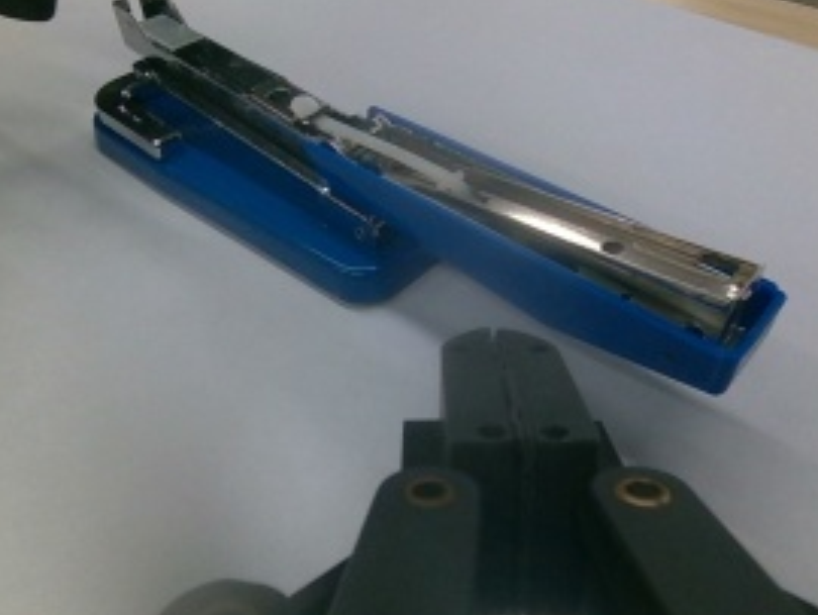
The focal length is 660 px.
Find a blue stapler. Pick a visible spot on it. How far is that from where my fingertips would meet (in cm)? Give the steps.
Where the fingertips would meet: at (487, 383), depth: about 11.2 cm
Blue stapler: at (362, 198), depth: about 16.4 cm
Forward = object depth - fingertip depth = 16.4 - 11.2 = 5.2 cm
Right of the fingertips: about -2.7 cm
Down from the fingertips: about -4.3 cm
Distance = sqrt(forward^2 + right^2 + down^2) = sqrt(5.2^2 + (-2.7)^2 + (-4.3)^2) = 7.3 cm
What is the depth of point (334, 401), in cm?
15.2
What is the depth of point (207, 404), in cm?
15.1
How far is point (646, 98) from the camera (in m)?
0.242
